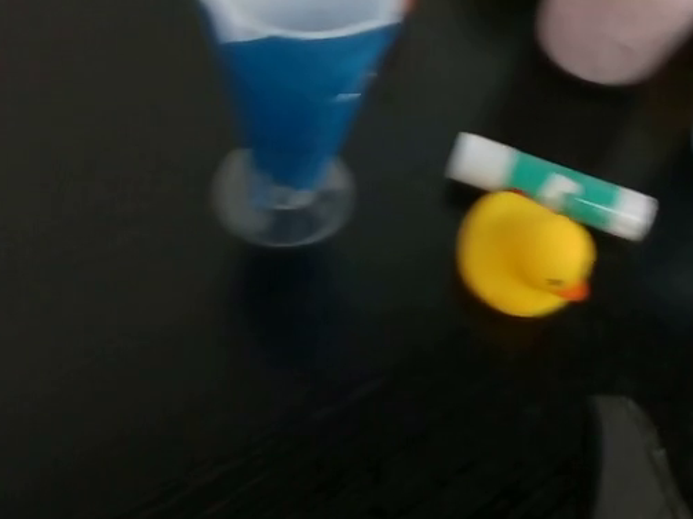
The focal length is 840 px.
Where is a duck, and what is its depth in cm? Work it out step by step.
Pixel: (525, 258)
Edge pixels: (500, 310), (550, 210)
Size in the image = √((550 − 500)² + (310 − 210)²) = 112 px
True size ≈ 4.3 cm
Distance from the camera = focal length × true size / size in the image = 840 × 4.3 / 112 = 32.2 cm
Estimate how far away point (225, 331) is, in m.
0.31
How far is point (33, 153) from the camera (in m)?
0.33
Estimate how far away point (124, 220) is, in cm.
32.2
